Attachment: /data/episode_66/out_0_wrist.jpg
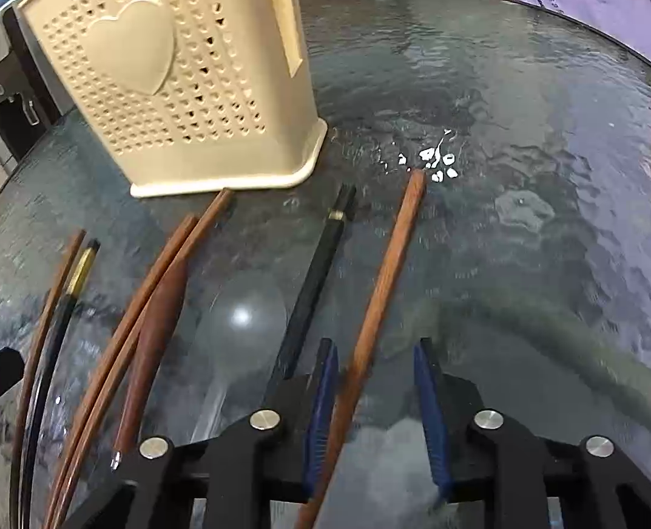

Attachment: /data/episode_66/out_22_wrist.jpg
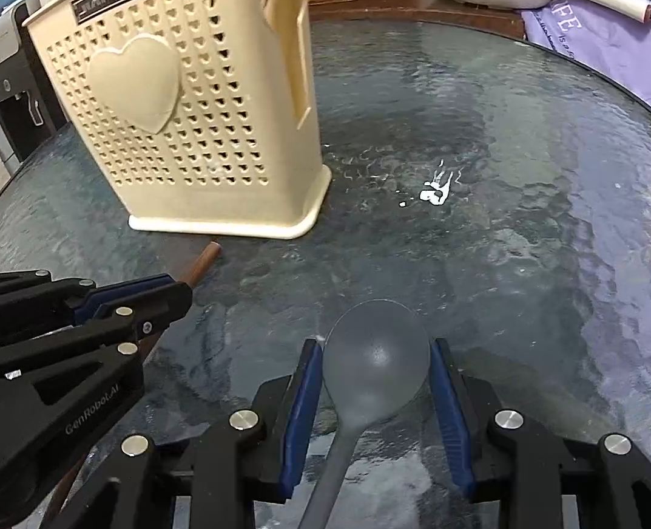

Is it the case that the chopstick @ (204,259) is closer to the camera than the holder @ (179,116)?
Nope.
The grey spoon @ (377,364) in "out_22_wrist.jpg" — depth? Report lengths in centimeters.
12.5 cm.
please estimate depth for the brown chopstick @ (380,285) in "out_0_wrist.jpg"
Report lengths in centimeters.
14.7 cm.
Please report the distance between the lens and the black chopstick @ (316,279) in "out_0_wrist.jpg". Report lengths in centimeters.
15.7 cm.
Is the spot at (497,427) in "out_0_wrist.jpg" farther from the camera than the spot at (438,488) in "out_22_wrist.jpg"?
Nope.
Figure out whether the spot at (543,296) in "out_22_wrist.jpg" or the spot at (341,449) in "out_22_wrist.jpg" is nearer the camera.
The spot at (341,449) in "out_22_wrist.jpg".
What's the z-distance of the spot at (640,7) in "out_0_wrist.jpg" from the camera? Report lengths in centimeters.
30.9 cm.
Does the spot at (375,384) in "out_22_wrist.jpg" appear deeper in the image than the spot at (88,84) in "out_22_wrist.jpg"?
Nope.
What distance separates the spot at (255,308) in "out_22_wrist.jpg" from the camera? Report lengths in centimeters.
17.6 cm.
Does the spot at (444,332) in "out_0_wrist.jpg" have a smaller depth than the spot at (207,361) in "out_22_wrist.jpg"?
Yep.
